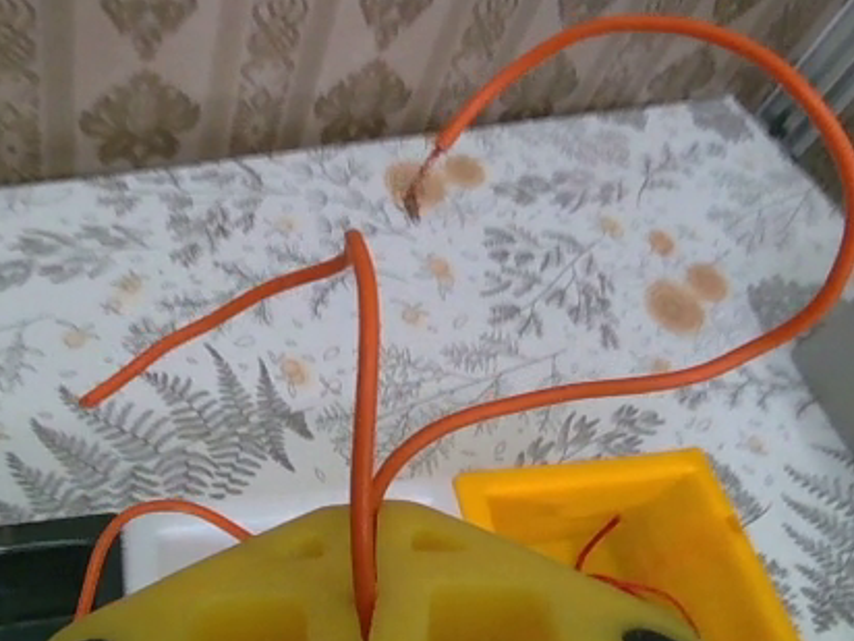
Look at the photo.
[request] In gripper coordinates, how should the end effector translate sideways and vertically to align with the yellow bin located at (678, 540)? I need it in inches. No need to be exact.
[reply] Right 5 inches, down 7 inches
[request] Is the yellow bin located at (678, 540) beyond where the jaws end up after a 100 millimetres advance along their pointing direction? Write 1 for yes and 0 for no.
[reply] 1
